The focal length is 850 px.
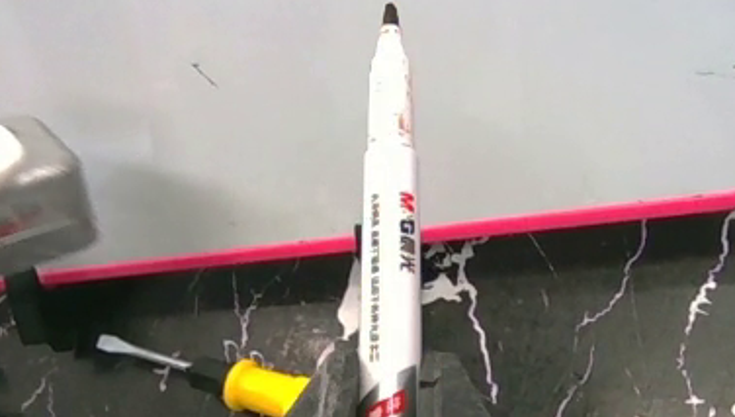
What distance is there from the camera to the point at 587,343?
0.276m

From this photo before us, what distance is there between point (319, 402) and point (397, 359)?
19mm

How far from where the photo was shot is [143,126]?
303 millimetres

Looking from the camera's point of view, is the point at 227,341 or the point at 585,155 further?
the point at 227,341

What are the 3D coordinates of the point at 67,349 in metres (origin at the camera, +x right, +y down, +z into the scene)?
(-0.124, 0.059, 0.359)

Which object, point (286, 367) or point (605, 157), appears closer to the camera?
point (605, 157)

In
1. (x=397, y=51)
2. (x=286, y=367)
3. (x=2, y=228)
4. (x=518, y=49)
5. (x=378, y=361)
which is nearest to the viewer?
(x=378, y=361)

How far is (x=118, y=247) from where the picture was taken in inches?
13.07

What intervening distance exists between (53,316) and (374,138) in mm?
244

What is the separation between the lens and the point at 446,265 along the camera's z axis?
12.19 inches

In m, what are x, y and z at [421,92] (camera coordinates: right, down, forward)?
(0.017, -0.035, 0.265)

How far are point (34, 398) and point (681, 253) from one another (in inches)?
10.43

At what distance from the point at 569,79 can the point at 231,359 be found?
0.168 meters

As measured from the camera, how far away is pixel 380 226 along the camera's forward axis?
0.144 m

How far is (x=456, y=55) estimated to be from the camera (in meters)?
0.257

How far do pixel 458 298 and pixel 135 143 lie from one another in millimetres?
126

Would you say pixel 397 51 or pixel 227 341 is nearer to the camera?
pixel 397 51

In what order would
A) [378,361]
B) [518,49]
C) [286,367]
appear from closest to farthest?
[378,361]
[518,49]
[286,367]

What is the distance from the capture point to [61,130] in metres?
0.316

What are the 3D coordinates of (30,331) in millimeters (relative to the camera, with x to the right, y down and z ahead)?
(-131, 49, 340)

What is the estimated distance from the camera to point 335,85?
27.4cm

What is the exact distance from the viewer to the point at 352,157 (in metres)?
0.283

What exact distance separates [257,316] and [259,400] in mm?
43
